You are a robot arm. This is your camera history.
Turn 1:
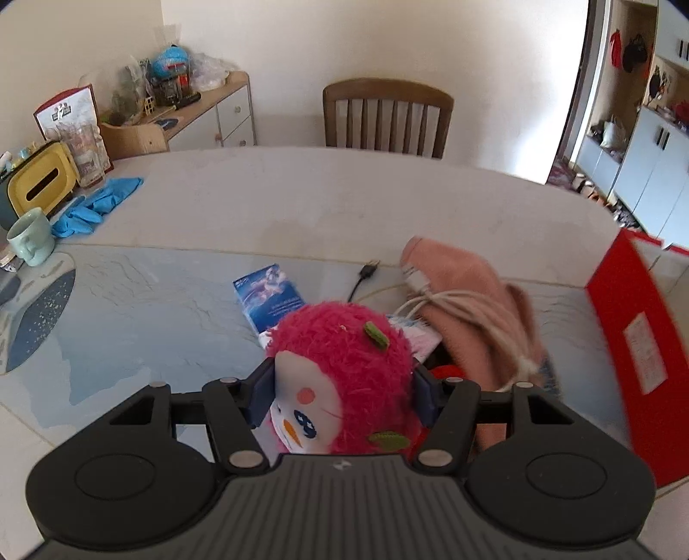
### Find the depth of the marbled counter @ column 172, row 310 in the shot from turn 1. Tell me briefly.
About 332 millimeters from the camera.

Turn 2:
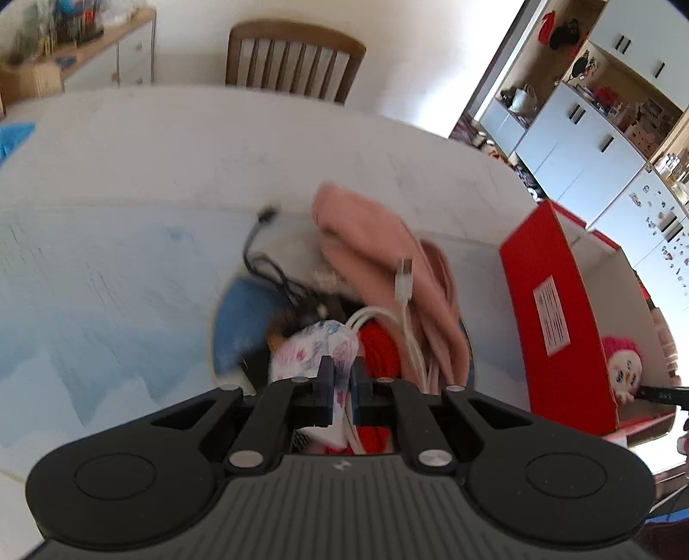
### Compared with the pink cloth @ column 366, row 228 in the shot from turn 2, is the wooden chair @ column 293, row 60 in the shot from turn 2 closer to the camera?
no

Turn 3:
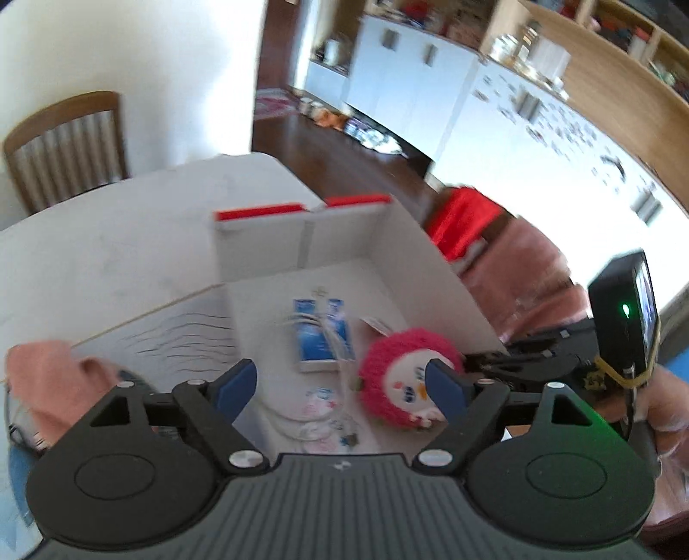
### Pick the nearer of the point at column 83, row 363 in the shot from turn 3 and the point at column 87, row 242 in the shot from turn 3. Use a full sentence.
The point at column 83, row 363 in the shot from turn 3 is closer to the camera.

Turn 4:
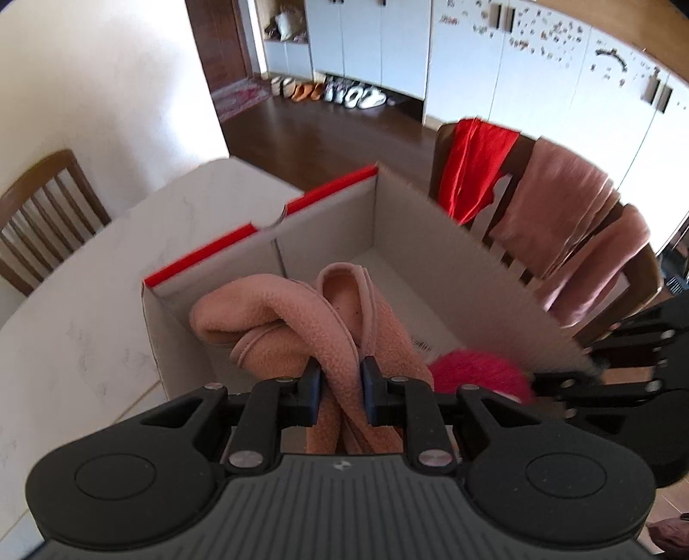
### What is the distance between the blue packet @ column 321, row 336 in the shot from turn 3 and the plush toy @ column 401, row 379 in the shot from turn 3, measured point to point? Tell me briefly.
Approximately 96 millimeters.

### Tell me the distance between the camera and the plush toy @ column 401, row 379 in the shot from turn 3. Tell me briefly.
It's roughly 275 millimeters from the lens.

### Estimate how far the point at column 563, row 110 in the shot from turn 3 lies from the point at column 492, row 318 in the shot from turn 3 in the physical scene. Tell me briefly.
Best guess: 1362 millimeters.

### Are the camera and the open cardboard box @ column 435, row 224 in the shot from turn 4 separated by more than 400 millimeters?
no

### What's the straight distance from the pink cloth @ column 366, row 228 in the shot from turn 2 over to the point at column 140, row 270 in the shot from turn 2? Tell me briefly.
~210 millimeters

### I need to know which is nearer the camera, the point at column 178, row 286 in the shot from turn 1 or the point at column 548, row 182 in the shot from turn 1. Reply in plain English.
Looks like the point at column 178, row 286 in the shot from turn 1.

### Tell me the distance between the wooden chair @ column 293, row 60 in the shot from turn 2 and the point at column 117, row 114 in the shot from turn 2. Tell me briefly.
Just about 779 millimeters.

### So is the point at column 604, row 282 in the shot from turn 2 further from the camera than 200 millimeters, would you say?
yes

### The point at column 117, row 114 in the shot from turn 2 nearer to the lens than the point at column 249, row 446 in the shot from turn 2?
no

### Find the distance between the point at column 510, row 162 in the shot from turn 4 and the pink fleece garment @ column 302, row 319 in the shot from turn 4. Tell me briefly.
Just about 485 millimeters.

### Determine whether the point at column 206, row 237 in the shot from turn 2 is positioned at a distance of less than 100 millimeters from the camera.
no

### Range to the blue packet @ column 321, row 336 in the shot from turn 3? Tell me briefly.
That's 328 millimeters.

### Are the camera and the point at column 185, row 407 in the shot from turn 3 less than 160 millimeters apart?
yes

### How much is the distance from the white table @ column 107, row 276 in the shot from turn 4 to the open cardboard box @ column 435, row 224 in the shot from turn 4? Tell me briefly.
I'd say 402 millimeters.

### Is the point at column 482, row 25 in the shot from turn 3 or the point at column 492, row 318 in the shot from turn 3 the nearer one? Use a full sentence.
The point at column 492, row 318 in the shot from turn 3 sits closer.

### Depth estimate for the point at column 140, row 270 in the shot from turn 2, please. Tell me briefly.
Somewhere near 255 millimeters.

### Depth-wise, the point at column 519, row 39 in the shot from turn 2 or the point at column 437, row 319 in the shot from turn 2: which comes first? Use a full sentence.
That's the point at column 437, row 319 in the shot from turn 2.

